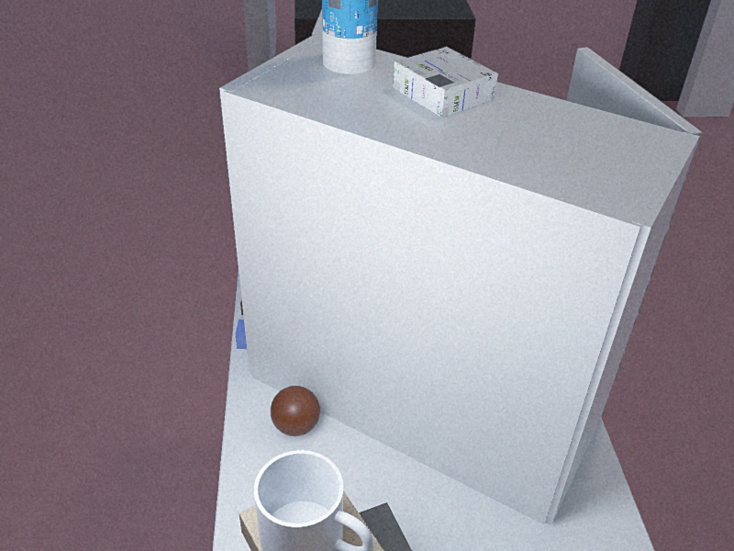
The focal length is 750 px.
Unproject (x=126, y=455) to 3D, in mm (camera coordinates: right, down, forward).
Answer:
(-566, 421, 1750)

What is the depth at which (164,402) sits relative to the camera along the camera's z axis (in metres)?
1.875

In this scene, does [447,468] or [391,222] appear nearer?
[391,222]

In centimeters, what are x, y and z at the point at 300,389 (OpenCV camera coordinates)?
(-8.6, 14.8, 96.8)

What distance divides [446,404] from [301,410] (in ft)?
0.636

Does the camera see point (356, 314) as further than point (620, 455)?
No

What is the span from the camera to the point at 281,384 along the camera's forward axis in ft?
3.400

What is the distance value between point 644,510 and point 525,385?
108.1 cm

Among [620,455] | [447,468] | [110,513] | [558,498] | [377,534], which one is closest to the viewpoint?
[377,534]

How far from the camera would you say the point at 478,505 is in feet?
3.005

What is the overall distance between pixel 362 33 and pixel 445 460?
0.519m

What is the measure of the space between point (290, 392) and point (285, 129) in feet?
1.174

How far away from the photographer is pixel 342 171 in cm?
75.8

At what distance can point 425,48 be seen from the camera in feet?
7.784

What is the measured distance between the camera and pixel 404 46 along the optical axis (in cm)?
236.4

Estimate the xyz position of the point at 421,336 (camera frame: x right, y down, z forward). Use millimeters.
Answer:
(61, 68, 831)

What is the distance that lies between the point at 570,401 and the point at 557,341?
0.077m

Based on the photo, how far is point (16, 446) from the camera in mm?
1759

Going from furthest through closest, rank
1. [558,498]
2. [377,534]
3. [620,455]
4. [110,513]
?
[620,455], [110,513], [558,498], [377,534]

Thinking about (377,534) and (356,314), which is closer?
(377,534)

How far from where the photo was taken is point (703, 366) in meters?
2.026

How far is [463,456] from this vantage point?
0.908 m

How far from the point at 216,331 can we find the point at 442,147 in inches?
58.35
